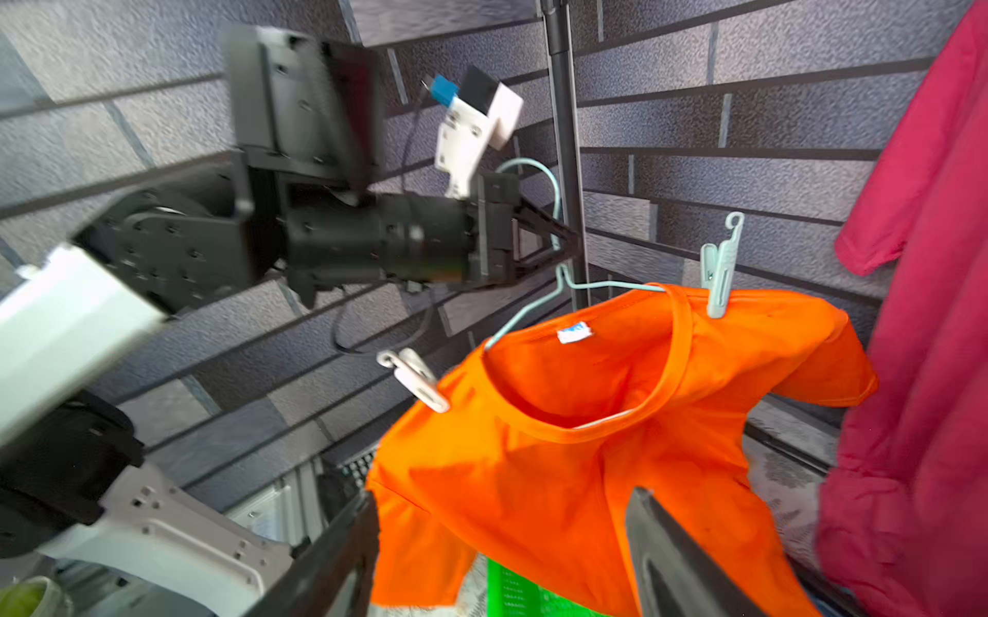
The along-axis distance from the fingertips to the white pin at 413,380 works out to 0.170 metres.
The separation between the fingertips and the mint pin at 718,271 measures 0.277 metres.
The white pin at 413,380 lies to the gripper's left.
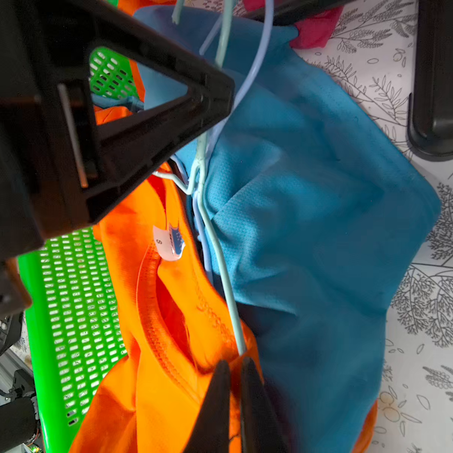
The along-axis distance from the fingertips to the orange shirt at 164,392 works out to 0.037 metres.
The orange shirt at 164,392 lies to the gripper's left.
